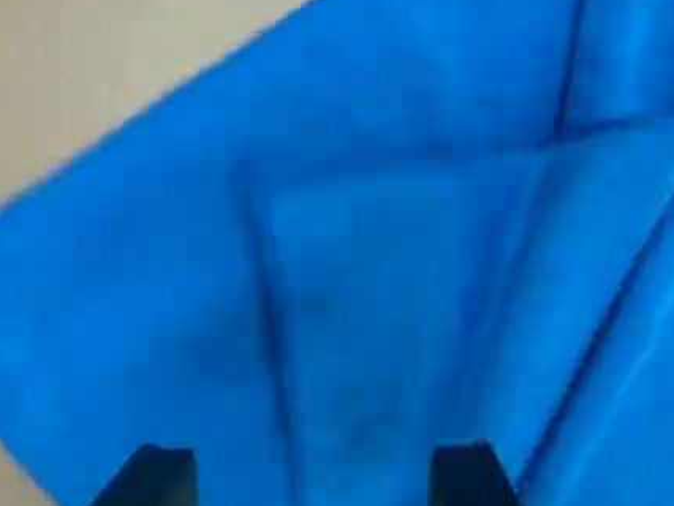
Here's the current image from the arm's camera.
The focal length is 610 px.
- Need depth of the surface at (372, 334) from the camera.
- The surface at (372, 334) is at a depth of 10.4 in.
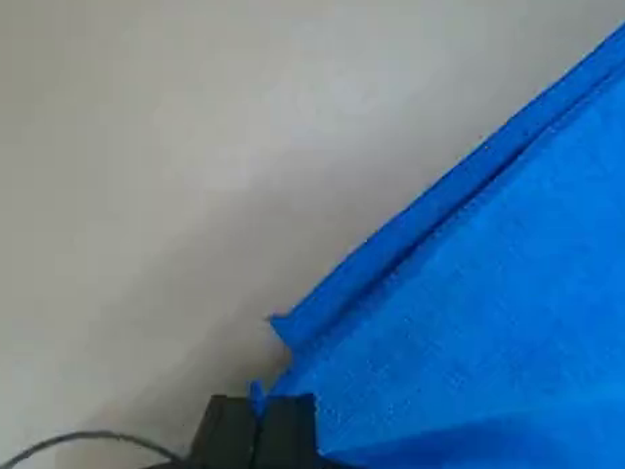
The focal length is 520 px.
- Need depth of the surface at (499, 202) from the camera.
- The surface at (499, 202) is at a depth of 8.9 in.
